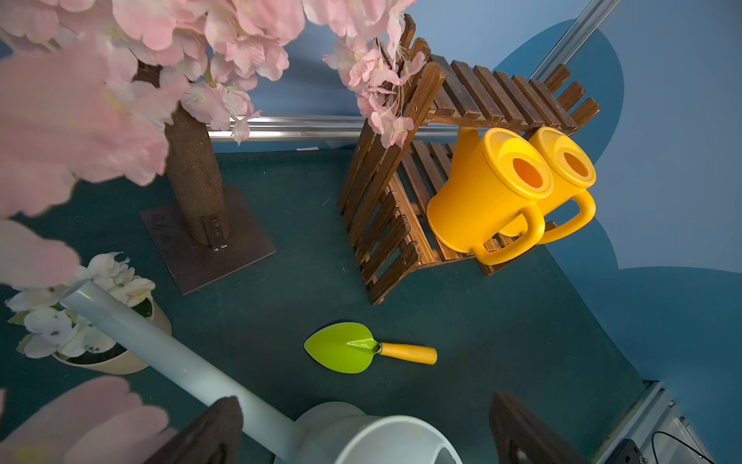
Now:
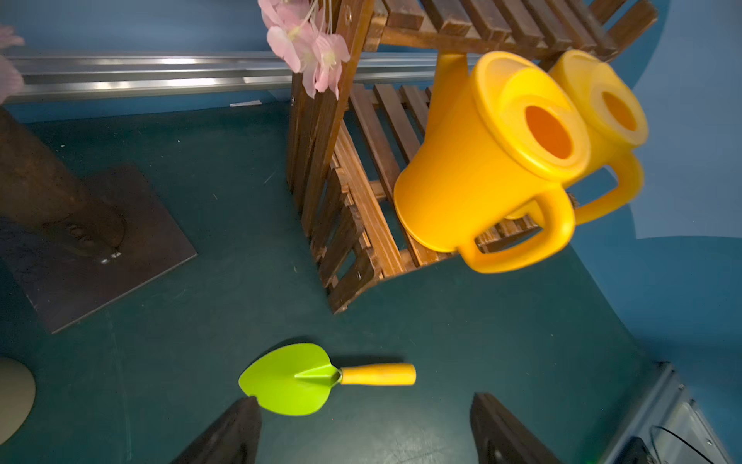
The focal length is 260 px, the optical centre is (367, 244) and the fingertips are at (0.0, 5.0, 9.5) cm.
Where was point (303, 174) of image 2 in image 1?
[359, 198]
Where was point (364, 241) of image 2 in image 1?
[409, 238]
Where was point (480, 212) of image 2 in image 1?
[486, 222]
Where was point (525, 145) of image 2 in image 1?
[514, 179]
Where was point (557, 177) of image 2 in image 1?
[533, 197]
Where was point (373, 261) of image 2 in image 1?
[417, 249]
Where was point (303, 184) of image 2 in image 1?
[356, 206]
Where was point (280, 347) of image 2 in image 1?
[334, 323]
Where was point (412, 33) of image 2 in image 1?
[448, 117]
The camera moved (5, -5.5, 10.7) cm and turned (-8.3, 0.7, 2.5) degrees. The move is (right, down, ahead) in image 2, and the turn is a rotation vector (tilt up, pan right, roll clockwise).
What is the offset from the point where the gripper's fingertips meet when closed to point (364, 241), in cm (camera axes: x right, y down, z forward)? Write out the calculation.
In image 1: (409, 238)
Lens distortion: small
Corrected for the turn = (409, 238) rotated by (8.3, -0.7, -2.5) degrees = (405, 198)
Shift in y = 198 - 241 = -43 px
Pixels from centre = 198 - 244 = -46 px
Depth = (focal length × move down - pixels from centre × move ahead) / shift = (260 × (-5.5) - (-46) × 10.7) / (-43) = (-1430 - (-492.2)) / (-43) = -937.8 / (-43) = 21.8 cm
Right of the camera = (x - centre x) × depth / focal length = (364 - 367) × 21.8 / 260 = -0.3 cm
Down from the camera = (y - centre y) × depth / focal length = (241 - 244) × 21.8 / 260 = -0.3 cm
Offset = (right, down, depth) - fingertips = (-0.3, -0.3, 21.8) - (0.0, 5.0, 9.5) = (-0.3, -5.3, 12.3) cm
Between the fingers? no
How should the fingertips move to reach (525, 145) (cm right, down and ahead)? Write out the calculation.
In image 1: (514, 179)
Lens distortion: small, but non-square pixels can throw off triangulation
Depth ≈ 14.9 cm
Right of the camera ≈ 9.1 cm
Down from the camera ≈ -5.3 cm
Offset = (right, down, depth) - fingertips = (9.1, -5.3, 14.9) - (0.0, 5.0, 9.5) = (9.1, -10.3, 5.4) cm
Between the fingers? no
